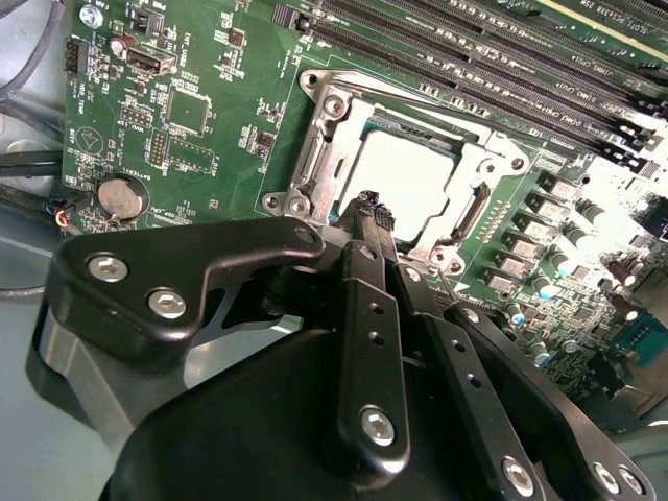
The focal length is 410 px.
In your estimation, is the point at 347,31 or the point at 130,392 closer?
the point at 130,392

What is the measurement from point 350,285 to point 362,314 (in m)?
0.012

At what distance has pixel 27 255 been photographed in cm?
19.8

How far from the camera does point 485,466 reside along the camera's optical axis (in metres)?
0.065

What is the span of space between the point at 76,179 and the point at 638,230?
26.2 centimetres

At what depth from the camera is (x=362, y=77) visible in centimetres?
16.2

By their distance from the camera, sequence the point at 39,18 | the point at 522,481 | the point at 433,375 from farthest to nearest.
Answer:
the point at 39,18
the point at 433,375
the point at 522,481

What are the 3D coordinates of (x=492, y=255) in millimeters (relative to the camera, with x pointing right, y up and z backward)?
(77, -3, -199)

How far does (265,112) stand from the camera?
17.2 cm

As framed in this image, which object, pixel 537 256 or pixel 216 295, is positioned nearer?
pixel 216 295

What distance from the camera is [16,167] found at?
0.197 metres

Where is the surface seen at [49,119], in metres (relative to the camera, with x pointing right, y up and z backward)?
(-0.134, 0.061, -0.194)

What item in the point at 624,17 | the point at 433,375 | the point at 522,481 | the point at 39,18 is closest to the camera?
the point at 522,481

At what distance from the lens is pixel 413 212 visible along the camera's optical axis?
18.2cm

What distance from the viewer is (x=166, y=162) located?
0.185m

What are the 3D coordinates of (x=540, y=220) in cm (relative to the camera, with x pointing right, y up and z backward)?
(9.3, 1.2, -18.5)

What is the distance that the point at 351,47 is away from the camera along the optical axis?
0.157 m

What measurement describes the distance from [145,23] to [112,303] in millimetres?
136

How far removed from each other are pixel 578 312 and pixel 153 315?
0.701ft

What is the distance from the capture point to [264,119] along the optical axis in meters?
0.174

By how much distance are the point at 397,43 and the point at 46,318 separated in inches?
5.64

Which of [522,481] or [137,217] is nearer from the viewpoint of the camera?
[522,481]

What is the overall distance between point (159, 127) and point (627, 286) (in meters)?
0.235
